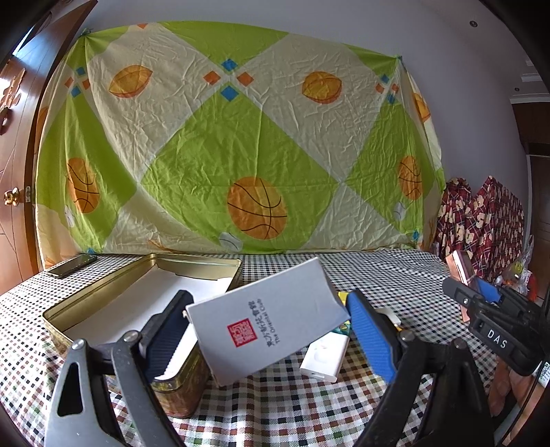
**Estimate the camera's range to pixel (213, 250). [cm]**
roughly 55.4 cm

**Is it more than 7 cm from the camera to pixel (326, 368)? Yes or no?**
yes

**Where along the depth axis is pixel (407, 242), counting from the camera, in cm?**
roughly 63.6 cm

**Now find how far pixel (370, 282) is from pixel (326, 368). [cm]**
roughly 29.0 cm

